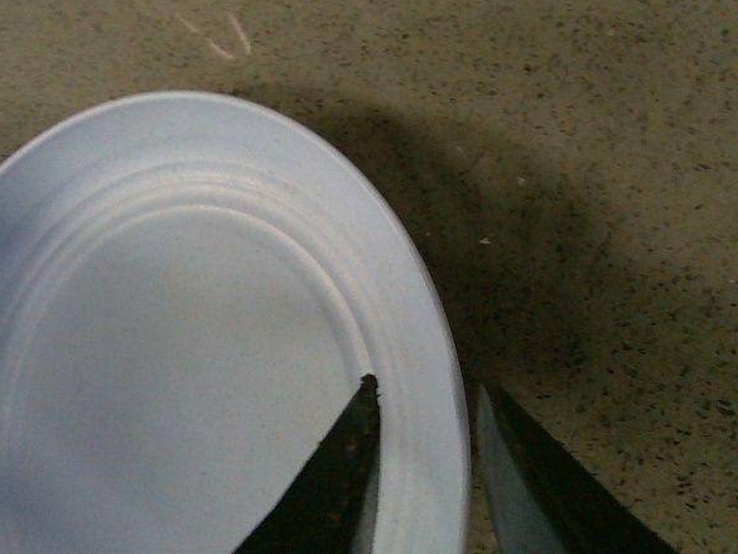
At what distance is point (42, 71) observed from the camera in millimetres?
250

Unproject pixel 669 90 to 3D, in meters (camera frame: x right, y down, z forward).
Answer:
(0.099, -0.062, 0.163)

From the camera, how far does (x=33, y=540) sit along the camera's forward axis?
0.173 metres

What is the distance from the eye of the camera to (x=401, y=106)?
190mm

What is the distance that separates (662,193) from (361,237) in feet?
0.318

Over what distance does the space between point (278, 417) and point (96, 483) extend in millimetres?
73

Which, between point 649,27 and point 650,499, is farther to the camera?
point 649,27

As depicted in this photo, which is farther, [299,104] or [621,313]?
[299,104]

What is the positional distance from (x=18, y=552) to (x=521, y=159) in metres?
0.220

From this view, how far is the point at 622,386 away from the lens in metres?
0.146

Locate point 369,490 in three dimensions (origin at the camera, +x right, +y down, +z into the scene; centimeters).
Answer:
(0.0, 3.5, 8.1)

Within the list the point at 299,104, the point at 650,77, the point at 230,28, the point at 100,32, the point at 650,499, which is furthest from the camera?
the point at 100,32

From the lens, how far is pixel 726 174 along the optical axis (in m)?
0.152

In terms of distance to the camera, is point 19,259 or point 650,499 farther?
point 19,259

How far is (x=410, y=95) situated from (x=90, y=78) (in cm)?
15.8

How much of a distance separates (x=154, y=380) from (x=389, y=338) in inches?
3.48

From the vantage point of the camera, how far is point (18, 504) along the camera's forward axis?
0.583 feet

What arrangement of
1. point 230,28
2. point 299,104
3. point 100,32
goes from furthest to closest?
point 100,32 > point 230,28 > point 299,104

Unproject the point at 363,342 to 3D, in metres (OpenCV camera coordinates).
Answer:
(-0.001, 0.020, 0.149)

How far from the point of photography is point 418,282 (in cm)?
12.4

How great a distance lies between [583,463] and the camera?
144 millimetres

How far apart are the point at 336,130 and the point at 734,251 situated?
140mm

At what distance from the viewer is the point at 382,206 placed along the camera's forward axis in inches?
5.17
